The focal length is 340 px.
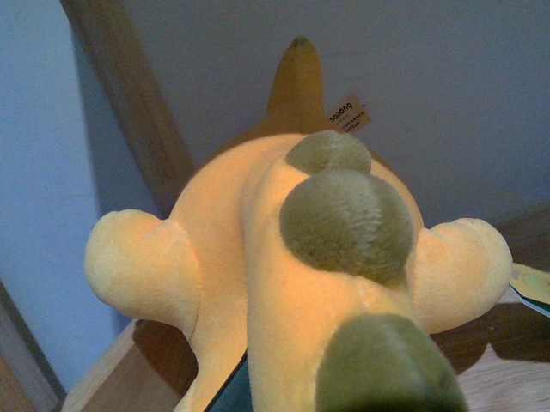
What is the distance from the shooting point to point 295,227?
0.065 m

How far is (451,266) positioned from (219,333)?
89 mm

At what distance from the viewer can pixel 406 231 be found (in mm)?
62

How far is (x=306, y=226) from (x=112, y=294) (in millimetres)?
93

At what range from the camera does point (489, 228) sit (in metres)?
0.145

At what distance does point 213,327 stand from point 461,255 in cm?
9.7

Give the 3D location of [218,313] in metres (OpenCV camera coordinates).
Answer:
(-0.020, 0.036, 0.120)

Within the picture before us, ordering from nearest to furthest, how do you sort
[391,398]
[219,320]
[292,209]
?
[391,398], [292,209], [219,320]

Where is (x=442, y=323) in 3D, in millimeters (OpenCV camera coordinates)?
(64, 44, 131)

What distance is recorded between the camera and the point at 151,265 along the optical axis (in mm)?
123

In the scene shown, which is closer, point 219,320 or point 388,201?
point 388,201

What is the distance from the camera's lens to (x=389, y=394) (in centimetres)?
4.5

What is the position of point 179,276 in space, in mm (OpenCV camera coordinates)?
(-34, 24, 123)

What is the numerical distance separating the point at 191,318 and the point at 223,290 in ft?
0.063

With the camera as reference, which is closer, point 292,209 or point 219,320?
point 292,209

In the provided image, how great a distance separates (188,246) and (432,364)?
0.095 meters

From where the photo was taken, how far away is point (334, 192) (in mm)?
62

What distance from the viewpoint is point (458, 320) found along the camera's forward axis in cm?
13.2

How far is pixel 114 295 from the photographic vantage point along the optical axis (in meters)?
0.123

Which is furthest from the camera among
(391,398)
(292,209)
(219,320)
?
(219,320)

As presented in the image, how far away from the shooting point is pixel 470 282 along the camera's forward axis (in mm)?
129

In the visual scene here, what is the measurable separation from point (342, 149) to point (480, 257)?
90 millimetres
